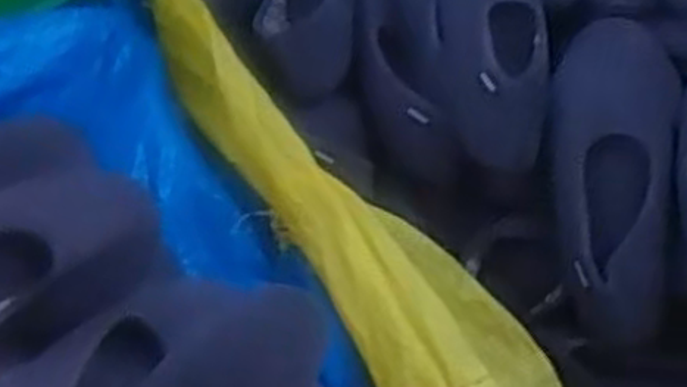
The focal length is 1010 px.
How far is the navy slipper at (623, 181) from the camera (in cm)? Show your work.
Opposite edges: (623, 17), (596, 340)
Actual size parallel to the image plane ~ 27.8 cm
Size in pixels = sqrt((623 - 596)**2 + (340 - 17)**2) = 324 px
Depth = focal length * actual size / size in pixels = 1010 * 27.8 / 324 = 86.7 cm
